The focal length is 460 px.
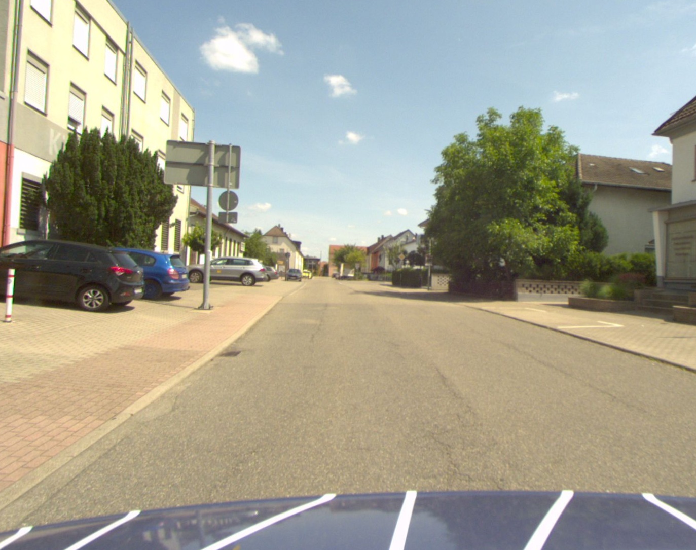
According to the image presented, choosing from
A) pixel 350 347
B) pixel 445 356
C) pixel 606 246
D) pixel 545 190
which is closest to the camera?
pixel 445 356

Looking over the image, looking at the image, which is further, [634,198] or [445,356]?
[634,198]

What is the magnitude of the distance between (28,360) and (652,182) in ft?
93.2

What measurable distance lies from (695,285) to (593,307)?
441 centimetres

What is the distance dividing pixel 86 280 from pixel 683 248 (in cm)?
1911

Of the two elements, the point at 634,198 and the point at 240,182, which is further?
the point at 634,198

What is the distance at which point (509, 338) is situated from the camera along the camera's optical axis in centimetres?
999

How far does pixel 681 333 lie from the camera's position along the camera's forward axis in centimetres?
990

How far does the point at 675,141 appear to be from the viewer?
56.4 ft

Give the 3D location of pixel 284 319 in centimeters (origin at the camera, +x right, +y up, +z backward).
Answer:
(-167, -124, -1357)

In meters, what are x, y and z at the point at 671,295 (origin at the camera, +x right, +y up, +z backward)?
(10.79, -0.69, -13.93)

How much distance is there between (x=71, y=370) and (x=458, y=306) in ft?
45.8

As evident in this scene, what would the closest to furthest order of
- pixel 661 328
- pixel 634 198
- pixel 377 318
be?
pixel 661 328
pixel 377 318
pixel 634 198

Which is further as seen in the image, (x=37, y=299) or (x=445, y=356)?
(x=37, y=299)

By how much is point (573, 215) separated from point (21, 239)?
22312 millimetres

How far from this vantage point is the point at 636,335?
9.71 m

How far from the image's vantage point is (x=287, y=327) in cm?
1195

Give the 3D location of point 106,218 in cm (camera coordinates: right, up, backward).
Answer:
(-748, 182, -1593)

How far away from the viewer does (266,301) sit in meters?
17.7

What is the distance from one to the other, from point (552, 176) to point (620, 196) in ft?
17.1

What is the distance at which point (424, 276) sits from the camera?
40847mm

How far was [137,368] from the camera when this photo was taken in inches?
290

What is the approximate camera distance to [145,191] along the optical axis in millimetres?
16571
